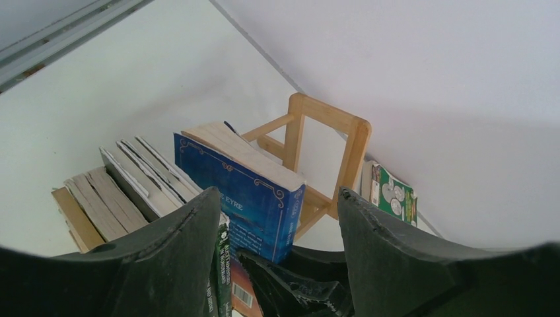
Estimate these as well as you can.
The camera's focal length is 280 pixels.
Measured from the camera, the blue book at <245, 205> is 27cm away.
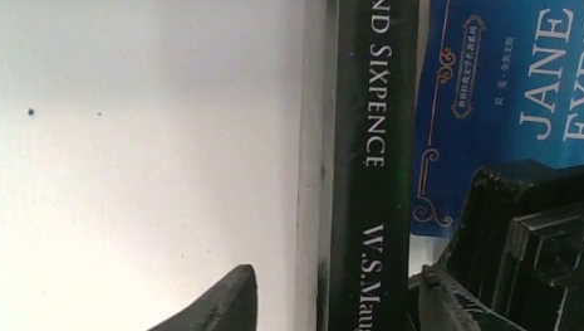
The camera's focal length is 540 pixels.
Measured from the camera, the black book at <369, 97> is 10cm away.
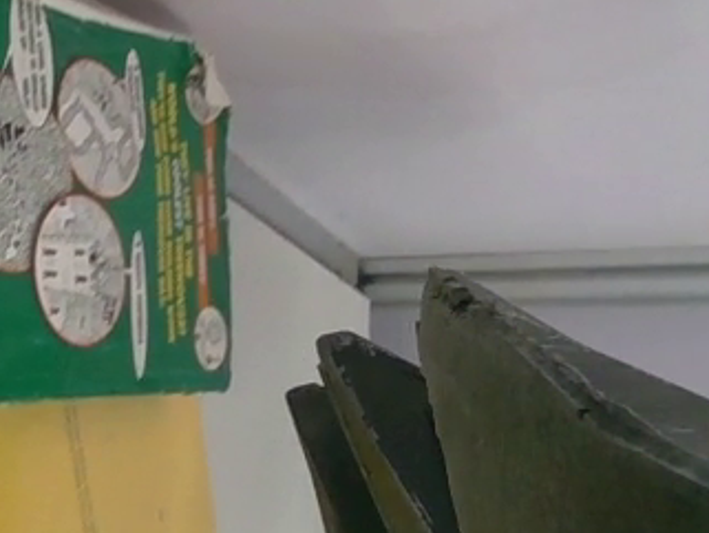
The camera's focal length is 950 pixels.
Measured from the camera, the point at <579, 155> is 49cm away.
